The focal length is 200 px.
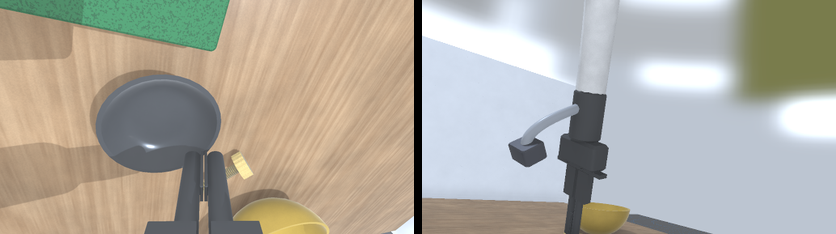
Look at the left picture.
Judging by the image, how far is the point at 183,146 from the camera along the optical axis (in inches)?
6.35

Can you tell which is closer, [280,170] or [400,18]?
[400,18]

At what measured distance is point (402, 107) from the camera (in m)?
0.220

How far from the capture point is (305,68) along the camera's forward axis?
0.159 m

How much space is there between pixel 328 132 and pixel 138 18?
20.8 cm

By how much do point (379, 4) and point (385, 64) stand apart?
0.192 ft

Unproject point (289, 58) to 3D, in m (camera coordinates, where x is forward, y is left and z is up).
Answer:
(0.150, -0.061, 0.043)

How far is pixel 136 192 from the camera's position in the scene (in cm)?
19.1

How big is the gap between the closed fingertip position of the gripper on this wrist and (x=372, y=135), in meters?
0.211

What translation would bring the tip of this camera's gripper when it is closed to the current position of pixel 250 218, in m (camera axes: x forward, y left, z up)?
(0.057, -0.048, -0.074)

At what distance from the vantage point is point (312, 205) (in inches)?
11.99

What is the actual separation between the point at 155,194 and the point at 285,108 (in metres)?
0.147

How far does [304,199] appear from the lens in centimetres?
28.6

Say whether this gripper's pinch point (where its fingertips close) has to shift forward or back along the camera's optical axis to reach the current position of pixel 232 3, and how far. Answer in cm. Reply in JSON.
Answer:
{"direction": "back", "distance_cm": 3.5}

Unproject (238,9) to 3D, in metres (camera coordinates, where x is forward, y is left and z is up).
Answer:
(0.122, -0.019, 0.065)

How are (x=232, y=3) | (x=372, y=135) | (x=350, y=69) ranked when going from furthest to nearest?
(x=372, y=135) > (x=350, y=69) > (x=232, y=3)

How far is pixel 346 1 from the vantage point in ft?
0.448

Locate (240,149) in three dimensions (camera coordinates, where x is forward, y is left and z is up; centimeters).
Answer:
(19.4, -3.2, -3.1)

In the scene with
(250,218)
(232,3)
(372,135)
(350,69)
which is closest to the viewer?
(232,3)

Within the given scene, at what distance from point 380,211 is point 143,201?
17.87 inches

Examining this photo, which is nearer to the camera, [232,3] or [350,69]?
[232,3]

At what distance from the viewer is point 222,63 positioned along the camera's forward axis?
140 millimetres

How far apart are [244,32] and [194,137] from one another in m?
0.083

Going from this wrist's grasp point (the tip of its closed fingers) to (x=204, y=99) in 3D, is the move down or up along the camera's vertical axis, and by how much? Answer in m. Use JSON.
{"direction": "up", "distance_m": 0.042}

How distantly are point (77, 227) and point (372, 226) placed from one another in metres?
0.554

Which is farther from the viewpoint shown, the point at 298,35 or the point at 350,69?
the point at 350,69

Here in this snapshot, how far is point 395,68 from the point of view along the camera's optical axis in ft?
0.604
